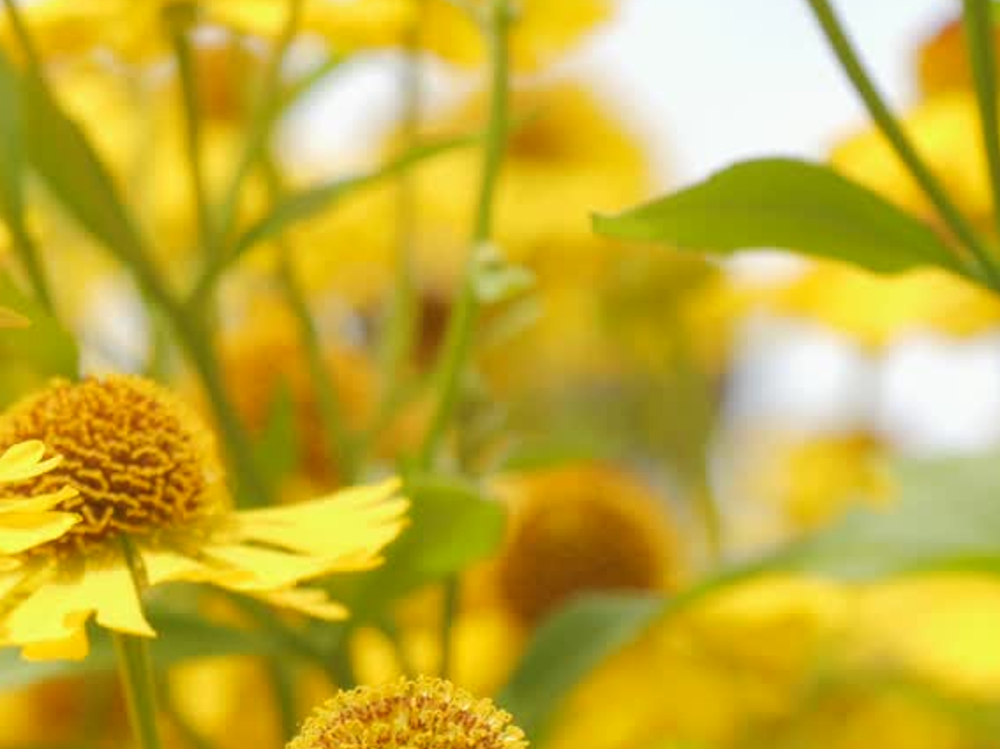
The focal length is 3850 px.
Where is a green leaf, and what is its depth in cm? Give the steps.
Pixel: (789, 217)
Opposite edges: (595, 217), (969, 272)
Apparent size = √((969 − 595)² + (272 − 217)²) = 378 px
Actual size ≈ 2.7 cm
Depth = focal length × actual size ÷ apparent size = 3850 × 2.7 ÷ 378 = 27.5 cm
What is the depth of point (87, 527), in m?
0.256
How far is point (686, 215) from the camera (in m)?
0.272
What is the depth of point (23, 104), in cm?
29.5
